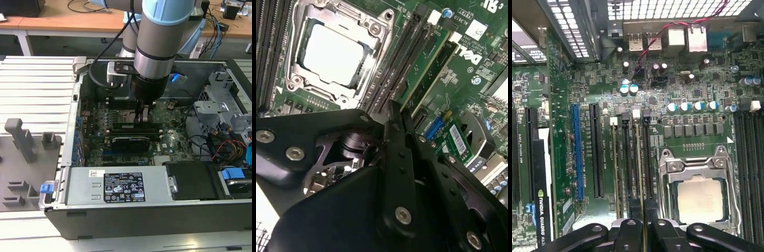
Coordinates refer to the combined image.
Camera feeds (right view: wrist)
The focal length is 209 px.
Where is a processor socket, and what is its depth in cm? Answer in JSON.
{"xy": [698, 191], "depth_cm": 20.0}
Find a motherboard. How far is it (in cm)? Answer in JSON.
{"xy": [594, 78], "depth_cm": 20.8}
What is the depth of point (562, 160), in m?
0.149
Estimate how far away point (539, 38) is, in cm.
14.0
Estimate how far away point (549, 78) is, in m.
0.135
